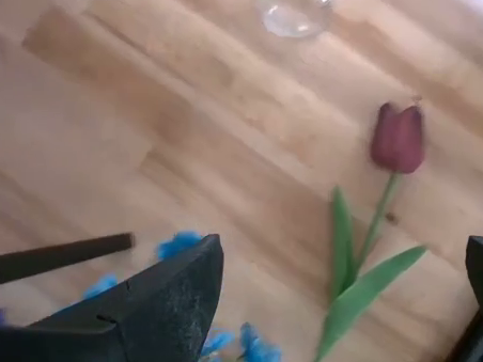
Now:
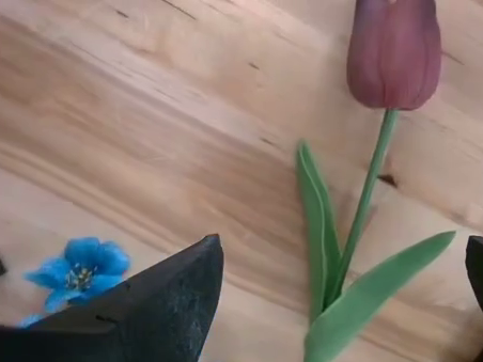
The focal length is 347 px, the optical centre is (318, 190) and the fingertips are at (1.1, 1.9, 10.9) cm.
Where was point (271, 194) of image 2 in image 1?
[313, 218]
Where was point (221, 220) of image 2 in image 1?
[278, 231]
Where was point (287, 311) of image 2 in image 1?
[312, 302]
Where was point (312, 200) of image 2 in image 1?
[339, 223]
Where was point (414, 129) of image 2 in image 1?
[410, 188]
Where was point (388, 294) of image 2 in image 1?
[385, 285]
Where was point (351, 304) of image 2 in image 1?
[359, 290]
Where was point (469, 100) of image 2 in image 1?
[447, 173]
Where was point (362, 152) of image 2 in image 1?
[375, 197]
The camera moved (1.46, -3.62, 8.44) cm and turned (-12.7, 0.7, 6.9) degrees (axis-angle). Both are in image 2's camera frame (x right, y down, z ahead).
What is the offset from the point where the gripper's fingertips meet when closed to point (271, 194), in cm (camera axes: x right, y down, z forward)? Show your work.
Same point in image 1: (313, 218)
Lens distortion: small
With the camera's turn undone = (313, 218) rotated by (12.7, -0.7, -6.9) degrees = (307, 142)
Parallax in y = 142 - 194 = -52 px
Pixels from centre = 142 - 190 = -48 px
Depth = (focal length * move down - pixels from centre * move ahead) / parallax = (347 * (-3.62) - (-48) * 8.44) / (-52) = (-1256.14 - (-405.12)) / (-52) = -851.02 / (-52) = 16.4 cm
Right of the camera = (x - centre x) * depth / focal length = (271 - 318) * 16.4 / 347 = -2.2 cm
Down from the camera = (y - centre y) * depth / focal length = (194 - 190) * 16.4 / 347 = 0.2 cm
Offset = (right, down, depth) - fingertips = (-2.2, 0.2, 16.4) - (1.1, 1.9, 10.9) = (-3.3, -1.7, 5.5) cm
Would the fingertips close on that exact spot? no
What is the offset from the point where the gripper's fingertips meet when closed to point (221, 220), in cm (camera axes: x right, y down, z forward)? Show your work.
Same point in image 1: (278, 231)
Lens distortion: small
With the camera's turn undone = (278, 231) rotated by (12.7, -0.7, -6.9) degrees = (274, 159)
Parallax in y = 159 - 220 = -61 px
Pixels from centre = 159 - 190 = -31 px
Depth = (focal length * move down - pixels from centre * move ahead) / parallax = (347 * (-3.62) - (-31) * 8.44) / (-61) = (-1256.14 - (-261.64)) / (-61) = -994.5 / (-61) = 16.3 cm
Right of the camera = (x - centre x) * depth / focal length = (221 - 318) * 16.3 / 347 = -4.6 cm
Down from the camera = (y - centre y) * depth / focal length = (220 - 190) * 16.3 / 347 = 1.4 cm
Offset = (right, down, depth) - fingertips = (-4.6, 1.4, 16.3) - (1.1, 1.9, 10.9) = (-5.7, -0.5, 5.4) cm
Would the fingertips close on that exact spot? no
